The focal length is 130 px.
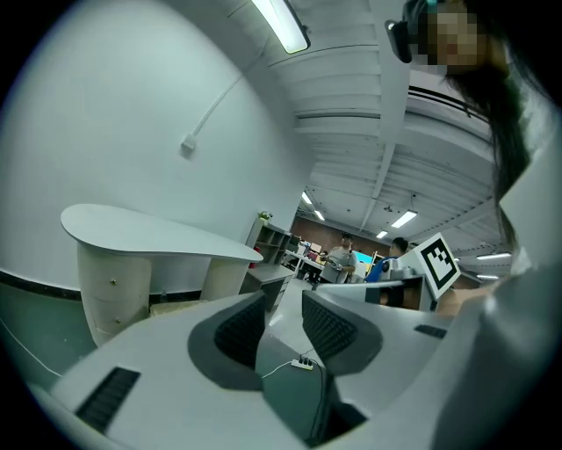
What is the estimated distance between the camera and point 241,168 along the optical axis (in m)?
1.365

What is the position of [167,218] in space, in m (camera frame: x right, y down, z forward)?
(-0.961, -0.052, 0.909)

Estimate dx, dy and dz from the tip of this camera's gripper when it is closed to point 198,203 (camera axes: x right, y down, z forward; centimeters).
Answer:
(-78.6, -25.0, 99.4)

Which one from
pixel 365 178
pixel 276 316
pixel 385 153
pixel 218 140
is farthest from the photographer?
pixel 365 178

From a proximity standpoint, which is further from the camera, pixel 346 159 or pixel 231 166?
pixel 346 159

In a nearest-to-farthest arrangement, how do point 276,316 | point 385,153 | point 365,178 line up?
point 385,153 → point 276,316 → point 365,178

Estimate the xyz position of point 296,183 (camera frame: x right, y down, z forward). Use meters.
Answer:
(0.261, -0.748, 2.318)

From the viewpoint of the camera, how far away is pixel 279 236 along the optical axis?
83.82 inches

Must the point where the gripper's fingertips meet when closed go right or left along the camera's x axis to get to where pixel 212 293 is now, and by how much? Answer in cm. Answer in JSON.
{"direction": "left", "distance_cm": 57.4}

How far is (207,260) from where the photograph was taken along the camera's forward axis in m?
1.311

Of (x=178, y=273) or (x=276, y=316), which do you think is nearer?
(x=178, y=273)

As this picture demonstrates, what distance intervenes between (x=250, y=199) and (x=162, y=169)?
38.95 inches

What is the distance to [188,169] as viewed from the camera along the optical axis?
3.115 feet

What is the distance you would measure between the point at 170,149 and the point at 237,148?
2.160 feet

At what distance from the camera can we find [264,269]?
5.926 feet

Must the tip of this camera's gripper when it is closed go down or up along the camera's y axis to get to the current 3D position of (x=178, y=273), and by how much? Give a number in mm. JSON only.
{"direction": "down", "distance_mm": 431}

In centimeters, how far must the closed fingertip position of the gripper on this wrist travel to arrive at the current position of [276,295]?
211.9

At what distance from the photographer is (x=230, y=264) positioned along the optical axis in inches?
37.25

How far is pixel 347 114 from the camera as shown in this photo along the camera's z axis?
132.7cm

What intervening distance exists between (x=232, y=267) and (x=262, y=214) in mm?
914

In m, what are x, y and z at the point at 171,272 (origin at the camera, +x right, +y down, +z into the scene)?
(-1.047, 0.451, 1.007)

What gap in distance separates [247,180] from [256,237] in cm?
71.7

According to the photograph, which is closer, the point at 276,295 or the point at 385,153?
the point at 385,153

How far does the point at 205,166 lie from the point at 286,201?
141.1 cm

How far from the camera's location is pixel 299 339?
59.22 inches

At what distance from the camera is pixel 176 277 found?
105.1cm

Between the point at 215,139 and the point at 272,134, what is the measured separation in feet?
2.684
